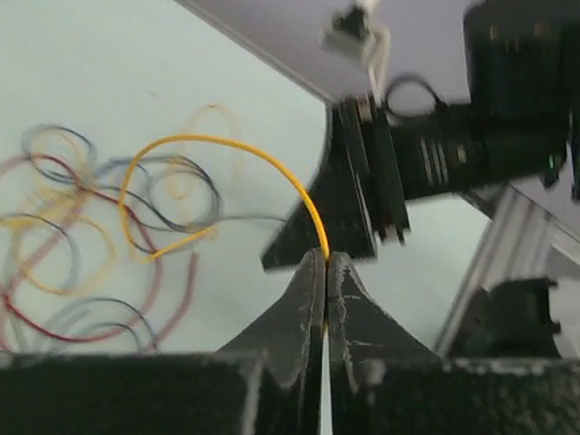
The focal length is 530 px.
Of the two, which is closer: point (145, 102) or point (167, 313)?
point (167, 313)

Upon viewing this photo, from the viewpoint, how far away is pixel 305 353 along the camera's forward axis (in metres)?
0.082

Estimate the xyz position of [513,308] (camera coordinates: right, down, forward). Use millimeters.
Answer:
(215, 87, 490)

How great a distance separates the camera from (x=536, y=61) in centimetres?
26.9

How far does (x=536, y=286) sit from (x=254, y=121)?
1.352 ft

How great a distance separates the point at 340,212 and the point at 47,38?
545 mm

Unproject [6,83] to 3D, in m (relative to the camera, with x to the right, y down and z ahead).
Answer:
(-0.330, -0.156, 0.633)

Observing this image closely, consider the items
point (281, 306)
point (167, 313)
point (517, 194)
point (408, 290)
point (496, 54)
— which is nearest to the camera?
point (281, 306)

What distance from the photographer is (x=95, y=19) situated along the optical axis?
0.734 metres

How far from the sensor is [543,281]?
19.29 inches

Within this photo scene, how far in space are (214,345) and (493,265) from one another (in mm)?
390

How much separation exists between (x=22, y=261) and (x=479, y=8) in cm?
46.2

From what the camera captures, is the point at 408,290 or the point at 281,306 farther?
the point at 408,290

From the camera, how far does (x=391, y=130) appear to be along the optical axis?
1.083ft

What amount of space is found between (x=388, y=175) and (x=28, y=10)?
61.3 cm

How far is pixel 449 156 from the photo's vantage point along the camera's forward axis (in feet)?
1.063

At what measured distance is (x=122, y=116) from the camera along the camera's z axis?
65.5 centimetres

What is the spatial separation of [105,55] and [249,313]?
15.73 inches

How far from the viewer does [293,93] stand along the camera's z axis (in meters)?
0.768

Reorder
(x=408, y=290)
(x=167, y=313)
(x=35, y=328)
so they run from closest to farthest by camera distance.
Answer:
(x=35, y=328) → (x=167, y=313) → (x=408, y=290)

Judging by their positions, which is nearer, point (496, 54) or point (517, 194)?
point (496, 54)

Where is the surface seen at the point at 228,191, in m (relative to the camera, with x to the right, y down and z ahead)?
(-0.072, -0.032, 0.635)

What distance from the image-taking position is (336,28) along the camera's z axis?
0.333m
